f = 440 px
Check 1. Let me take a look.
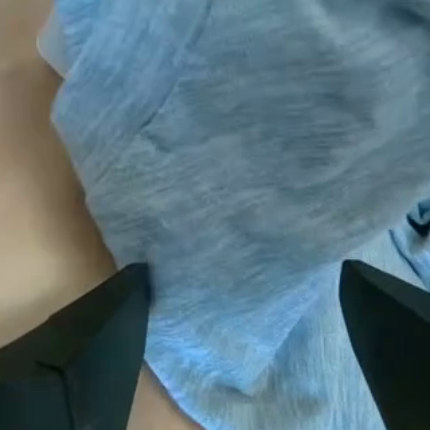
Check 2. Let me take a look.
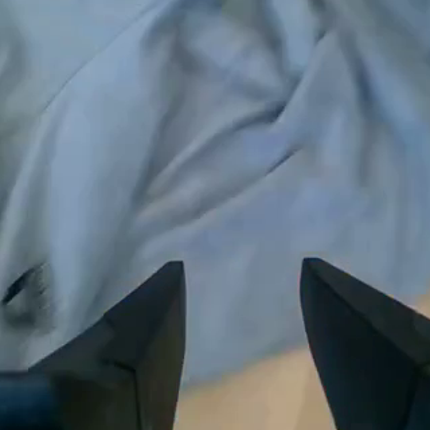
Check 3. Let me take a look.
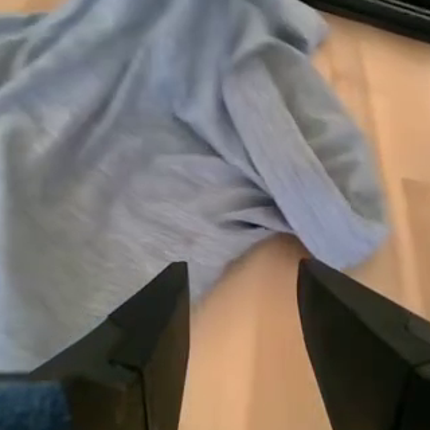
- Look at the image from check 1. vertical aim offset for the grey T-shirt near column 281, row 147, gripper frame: Up by 3.6 cm
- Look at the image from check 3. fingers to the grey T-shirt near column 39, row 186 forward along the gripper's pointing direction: 11.4 cm
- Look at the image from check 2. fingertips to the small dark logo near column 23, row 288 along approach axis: 9.8 cm
